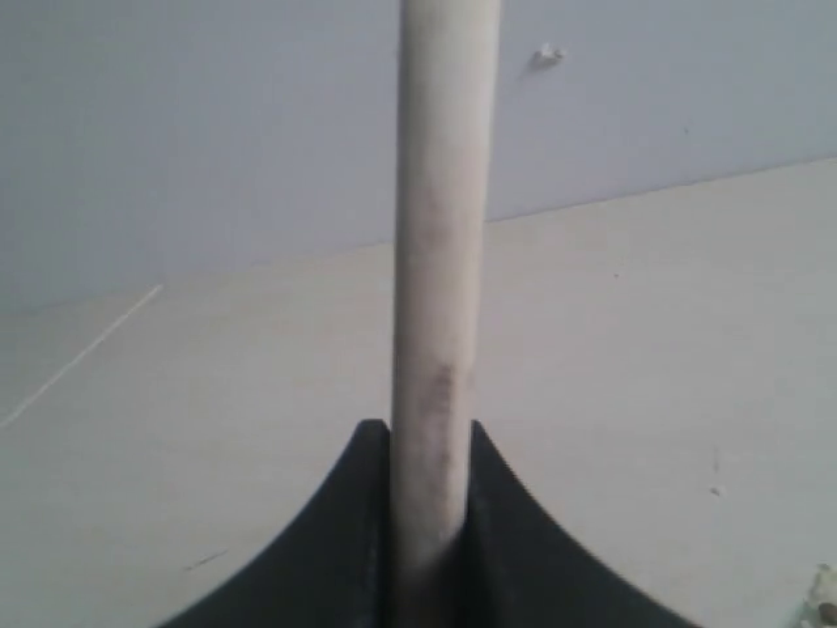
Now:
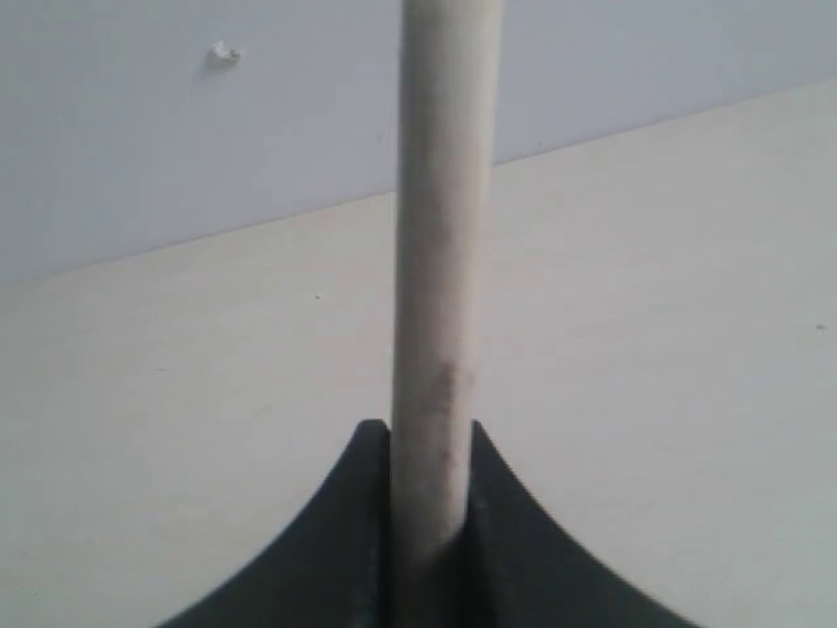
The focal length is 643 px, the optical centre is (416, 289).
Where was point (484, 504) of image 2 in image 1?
on the gripper
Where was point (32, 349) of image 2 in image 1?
[365, 298]
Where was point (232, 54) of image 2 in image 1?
[555, 54]
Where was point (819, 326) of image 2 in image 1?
out of view
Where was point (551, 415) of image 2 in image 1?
out of view
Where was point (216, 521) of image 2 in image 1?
[530, 445]
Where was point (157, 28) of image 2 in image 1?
hidden
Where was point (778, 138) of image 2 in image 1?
out of view
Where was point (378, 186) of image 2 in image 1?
[678, 175]
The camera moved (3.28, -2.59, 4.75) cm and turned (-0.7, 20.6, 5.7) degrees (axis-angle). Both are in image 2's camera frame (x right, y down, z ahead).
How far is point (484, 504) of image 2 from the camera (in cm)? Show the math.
Match in image 1: it moves with the camera, so can't triangulate
Depth ≈ 8.7 cm
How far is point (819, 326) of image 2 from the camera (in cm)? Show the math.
Match in image 1: out of view, so can't triangulate
Depth ≈ 28.2 cm
